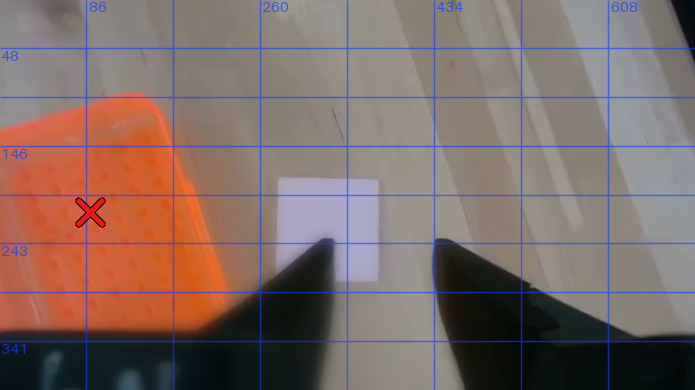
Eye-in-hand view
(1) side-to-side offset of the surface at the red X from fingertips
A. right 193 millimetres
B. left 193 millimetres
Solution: B.
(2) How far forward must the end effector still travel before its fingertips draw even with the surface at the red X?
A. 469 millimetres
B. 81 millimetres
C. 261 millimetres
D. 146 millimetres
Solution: D.
